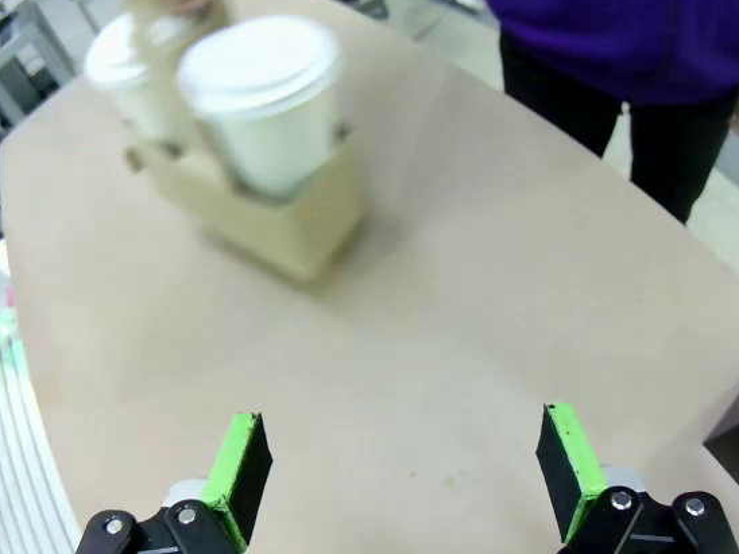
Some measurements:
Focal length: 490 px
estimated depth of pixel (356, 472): 34.0 cm
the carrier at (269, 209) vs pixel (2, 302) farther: pixel (2, 302)
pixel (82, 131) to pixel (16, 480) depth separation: 11.4 cm
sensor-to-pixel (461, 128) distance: 48.8 cm
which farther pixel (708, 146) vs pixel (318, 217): pixel (708, 146)
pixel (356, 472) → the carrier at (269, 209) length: 19.9 cm
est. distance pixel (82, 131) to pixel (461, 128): 56.4 cm
